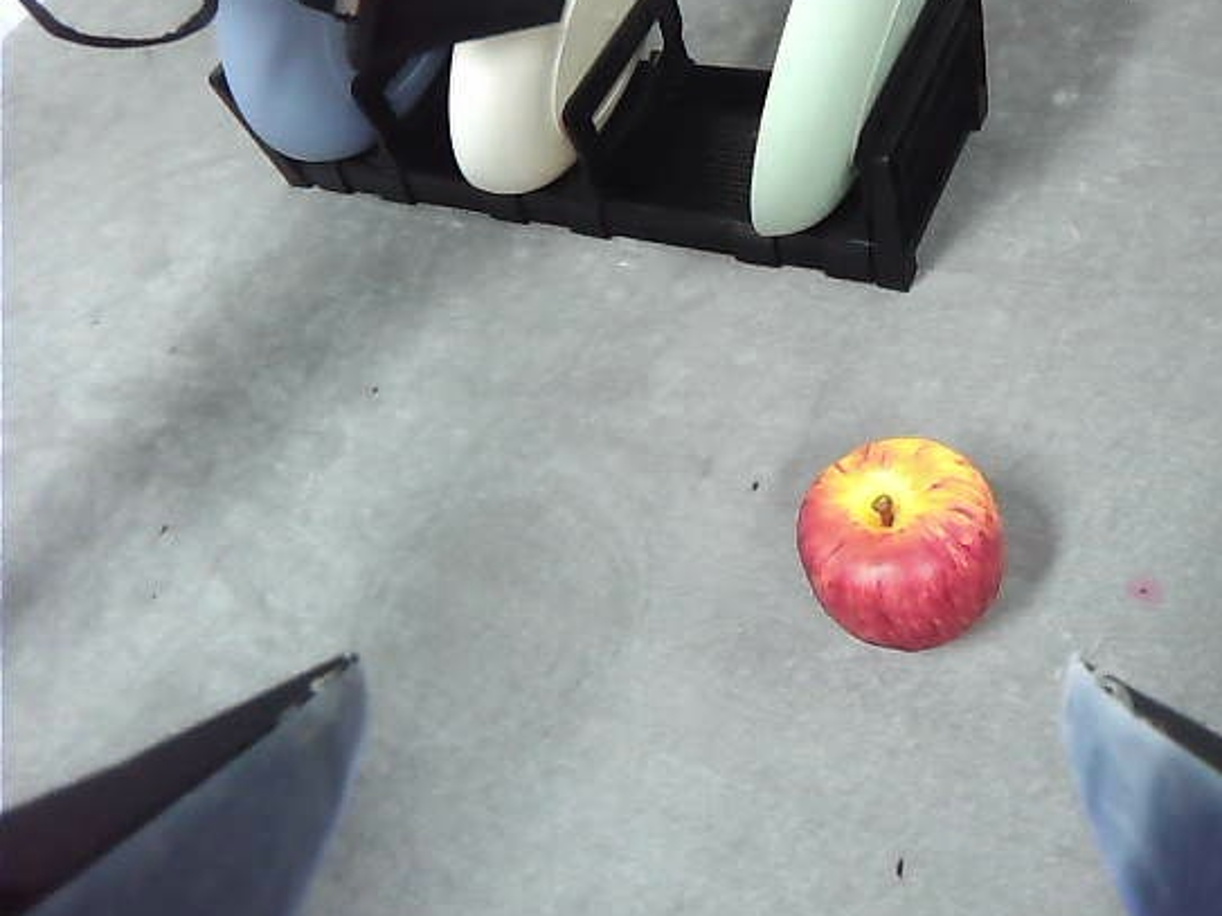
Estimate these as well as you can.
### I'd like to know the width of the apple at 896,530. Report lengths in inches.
Around 2.6 inches across.

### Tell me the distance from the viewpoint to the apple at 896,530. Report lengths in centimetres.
33.7 centimetres from the camera.

